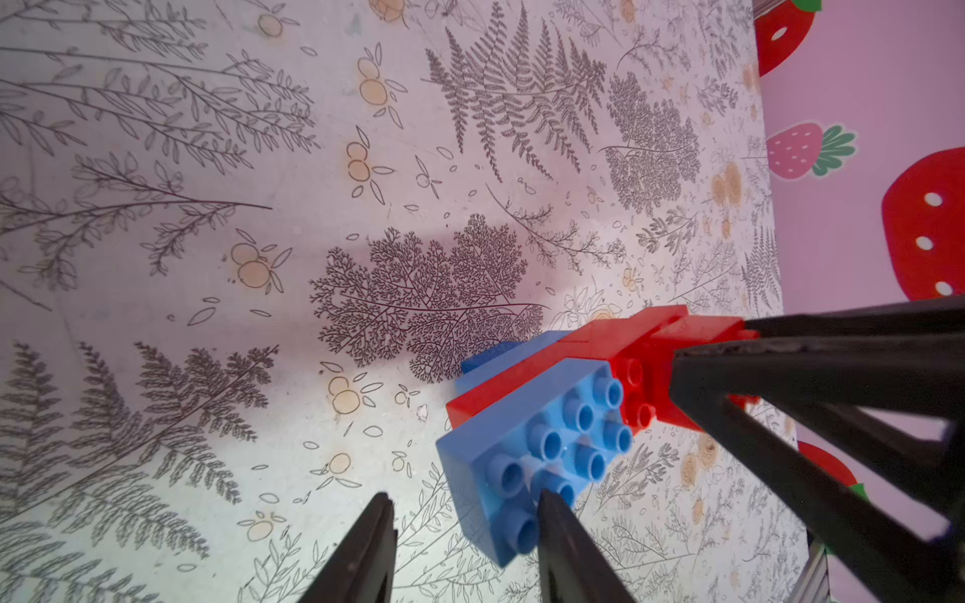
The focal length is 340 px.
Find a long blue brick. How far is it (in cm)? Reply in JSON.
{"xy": [548, 438], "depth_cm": 9.1}
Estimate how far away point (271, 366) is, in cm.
13.4
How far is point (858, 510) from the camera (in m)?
0.076
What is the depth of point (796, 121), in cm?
45.2
